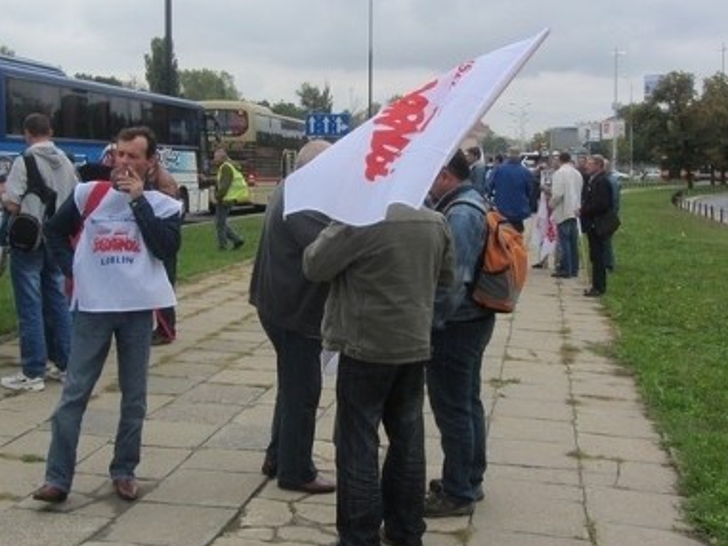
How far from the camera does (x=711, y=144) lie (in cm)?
6491

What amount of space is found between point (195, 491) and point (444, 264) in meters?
1.81

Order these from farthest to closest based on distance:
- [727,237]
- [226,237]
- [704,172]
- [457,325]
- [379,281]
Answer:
[704,172], [727,237], [226,237], [457,325], [379,281]

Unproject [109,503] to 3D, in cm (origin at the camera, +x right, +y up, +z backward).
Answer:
(-119, -108, -477)

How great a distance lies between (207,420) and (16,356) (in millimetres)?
2516

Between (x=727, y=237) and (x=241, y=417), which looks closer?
(x=241, y=417)

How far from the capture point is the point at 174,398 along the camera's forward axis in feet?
22.8

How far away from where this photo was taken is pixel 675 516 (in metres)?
4.85

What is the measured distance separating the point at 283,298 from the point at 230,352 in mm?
4041

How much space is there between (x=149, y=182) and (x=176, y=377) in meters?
2.74

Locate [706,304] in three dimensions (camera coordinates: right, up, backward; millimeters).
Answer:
(3951, -359, -12005)

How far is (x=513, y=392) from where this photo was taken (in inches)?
295

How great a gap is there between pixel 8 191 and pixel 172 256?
8.55ft

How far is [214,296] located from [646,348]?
5.14 meters

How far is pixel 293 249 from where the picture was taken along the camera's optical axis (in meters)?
4.73

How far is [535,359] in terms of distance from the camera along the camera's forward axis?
28.9 feet

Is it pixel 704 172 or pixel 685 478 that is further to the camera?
pixel 704 172

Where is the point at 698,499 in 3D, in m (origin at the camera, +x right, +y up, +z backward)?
(1.60, -1.08, -5.00)

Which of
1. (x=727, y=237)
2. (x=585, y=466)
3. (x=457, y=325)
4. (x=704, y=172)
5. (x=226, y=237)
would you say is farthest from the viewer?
(x=704, y=172)

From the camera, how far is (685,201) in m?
46.6

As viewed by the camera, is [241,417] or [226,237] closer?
[241,417]

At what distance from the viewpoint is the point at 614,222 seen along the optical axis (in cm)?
1262

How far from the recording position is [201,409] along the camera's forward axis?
6.66 metres
